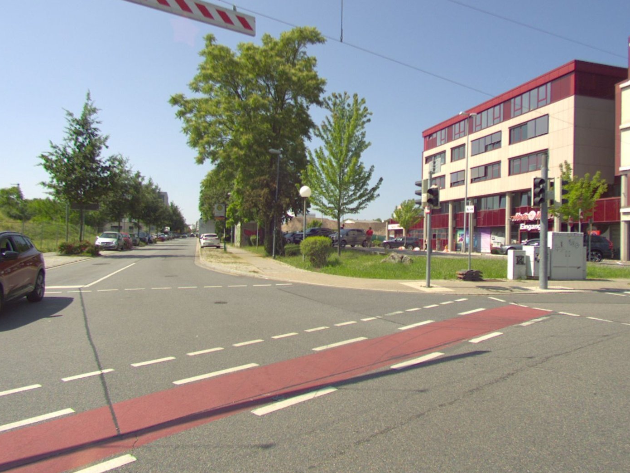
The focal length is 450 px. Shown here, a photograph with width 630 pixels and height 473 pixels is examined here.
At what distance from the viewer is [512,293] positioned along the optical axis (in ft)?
39.9

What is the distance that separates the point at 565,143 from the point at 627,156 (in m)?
6.81

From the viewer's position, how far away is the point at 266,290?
12781 mm

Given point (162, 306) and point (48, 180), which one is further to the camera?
point (48, 180)

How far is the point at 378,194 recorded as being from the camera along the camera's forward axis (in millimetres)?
23451

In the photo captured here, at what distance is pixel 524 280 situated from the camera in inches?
594

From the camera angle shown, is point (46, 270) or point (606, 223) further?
point (606, 223)

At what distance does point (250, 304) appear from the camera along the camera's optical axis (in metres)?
10.3

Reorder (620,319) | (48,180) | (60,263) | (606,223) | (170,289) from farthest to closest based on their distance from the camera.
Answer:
(606,223) > (48,180) > (60,263) > (170,289) > (620,319)

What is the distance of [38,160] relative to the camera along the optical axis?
29612 mm

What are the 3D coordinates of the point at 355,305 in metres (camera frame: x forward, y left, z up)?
(10.24, -0.93, -1.52)

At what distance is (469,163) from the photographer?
5906cm

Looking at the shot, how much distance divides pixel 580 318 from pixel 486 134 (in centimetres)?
5150

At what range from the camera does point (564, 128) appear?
43.8m

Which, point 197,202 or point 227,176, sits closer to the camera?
point 227,176

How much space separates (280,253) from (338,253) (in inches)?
181

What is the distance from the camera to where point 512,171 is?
51.1 m

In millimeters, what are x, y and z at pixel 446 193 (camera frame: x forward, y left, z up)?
(64625, -18994, 5948)

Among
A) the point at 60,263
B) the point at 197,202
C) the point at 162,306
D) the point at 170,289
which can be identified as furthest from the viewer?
the point at 197,202

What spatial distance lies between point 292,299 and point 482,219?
5241 cm

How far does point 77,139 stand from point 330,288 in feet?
79.7

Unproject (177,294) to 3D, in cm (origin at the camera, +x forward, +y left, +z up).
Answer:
(1212, 364, -148)

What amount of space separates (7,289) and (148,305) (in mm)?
2596
